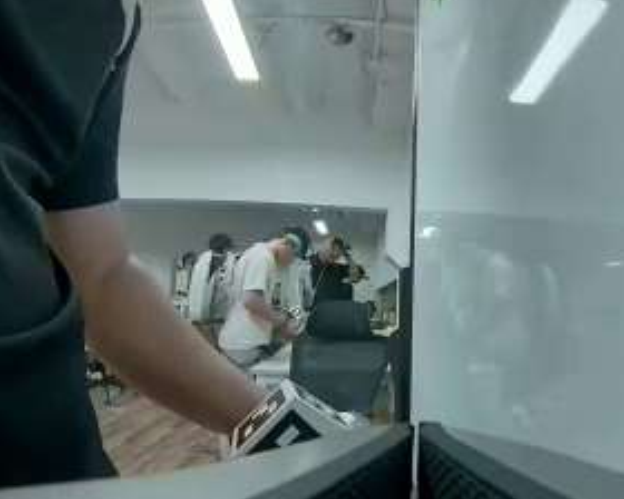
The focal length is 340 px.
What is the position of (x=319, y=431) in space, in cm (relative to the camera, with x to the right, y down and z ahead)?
(0.0, 11.5, 20.4)

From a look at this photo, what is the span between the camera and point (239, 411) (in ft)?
1.06

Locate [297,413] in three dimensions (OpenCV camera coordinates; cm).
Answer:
(-1.3, 10.4, 20.9)

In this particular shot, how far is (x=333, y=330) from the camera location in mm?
1521

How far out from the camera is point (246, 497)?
0.222 feet

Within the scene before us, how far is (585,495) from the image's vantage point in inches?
1.83

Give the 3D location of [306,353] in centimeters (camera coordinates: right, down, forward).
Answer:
(-3.8, 47.0, 153.5)

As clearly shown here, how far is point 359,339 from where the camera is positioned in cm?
144.6

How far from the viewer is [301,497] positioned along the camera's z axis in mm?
67

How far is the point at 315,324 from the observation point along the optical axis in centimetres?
157.7

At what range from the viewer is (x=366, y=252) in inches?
155.65

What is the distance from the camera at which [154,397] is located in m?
0.34
